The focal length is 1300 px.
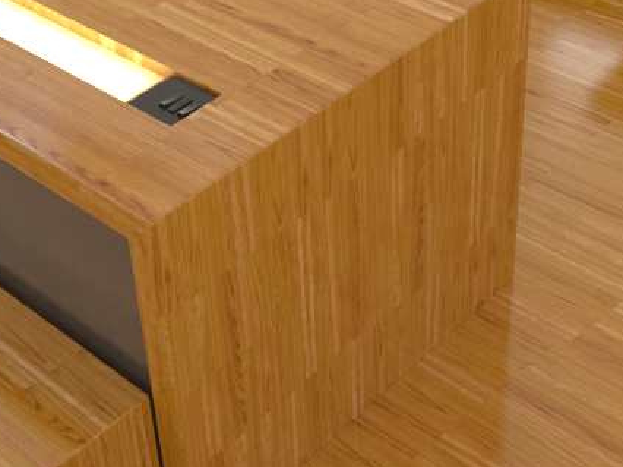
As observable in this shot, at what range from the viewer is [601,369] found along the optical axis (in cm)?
211

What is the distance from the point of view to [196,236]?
1.54 m

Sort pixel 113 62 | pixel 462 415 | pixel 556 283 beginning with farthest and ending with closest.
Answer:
pixel 556 283 > pixel 462 415 > pixel 113 62

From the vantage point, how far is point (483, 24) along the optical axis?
1846 mm

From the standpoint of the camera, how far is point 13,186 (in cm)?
170

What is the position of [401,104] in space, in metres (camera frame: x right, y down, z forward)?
(0.12, -0.18, 1.77)

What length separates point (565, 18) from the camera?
2.92 metres

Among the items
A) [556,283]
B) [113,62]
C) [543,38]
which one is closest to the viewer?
[113,62]

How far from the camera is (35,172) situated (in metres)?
1.60

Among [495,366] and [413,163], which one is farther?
[495,366]

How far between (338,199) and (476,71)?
0.31m

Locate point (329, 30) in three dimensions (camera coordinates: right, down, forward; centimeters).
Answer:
(3, -28, 177)

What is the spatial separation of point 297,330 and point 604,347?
0.59 meters

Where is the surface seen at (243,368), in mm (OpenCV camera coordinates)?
(-91, 177, 1742)

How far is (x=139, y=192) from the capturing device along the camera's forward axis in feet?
4.96

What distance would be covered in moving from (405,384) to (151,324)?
62cm

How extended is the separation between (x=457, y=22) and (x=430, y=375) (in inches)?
23.8

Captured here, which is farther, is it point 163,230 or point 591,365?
point 591,365

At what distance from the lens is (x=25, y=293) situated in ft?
6.07

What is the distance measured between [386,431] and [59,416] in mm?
565

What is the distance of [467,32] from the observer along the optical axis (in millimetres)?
1822

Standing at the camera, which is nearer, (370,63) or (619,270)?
(370,63)

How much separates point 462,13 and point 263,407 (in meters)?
0.61
